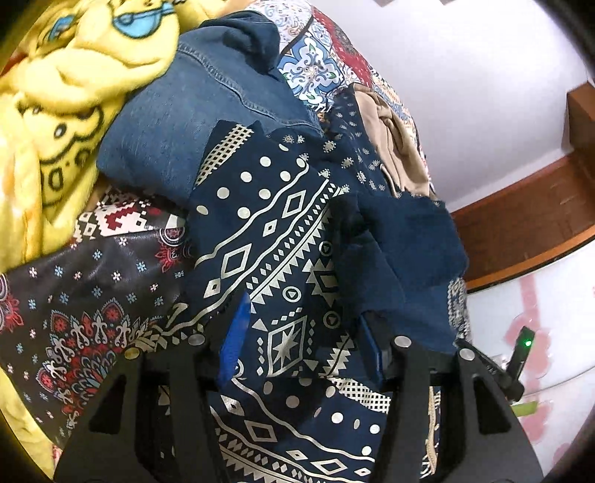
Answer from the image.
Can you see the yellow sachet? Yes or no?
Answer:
no
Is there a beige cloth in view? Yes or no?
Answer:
yes
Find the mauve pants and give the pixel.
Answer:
No mauve pants in view, so I can't say.
